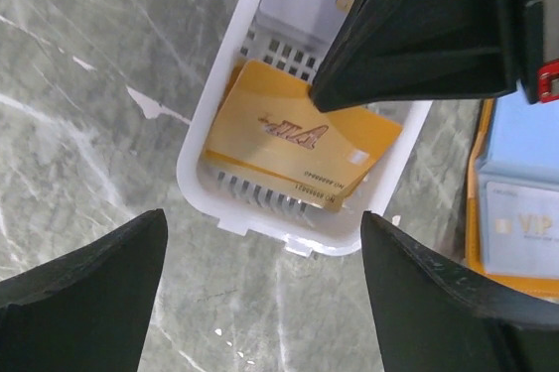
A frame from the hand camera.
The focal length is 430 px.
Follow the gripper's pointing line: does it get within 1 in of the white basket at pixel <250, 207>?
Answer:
No
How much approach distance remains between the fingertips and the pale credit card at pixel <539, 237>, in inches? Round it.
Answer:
Around 2 in
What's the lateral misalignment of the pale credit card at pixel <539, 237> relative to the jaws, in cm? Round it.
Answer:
17 cm right
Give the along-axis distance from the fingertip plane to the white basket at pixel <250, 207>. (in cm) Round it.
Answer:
Around 4 cm
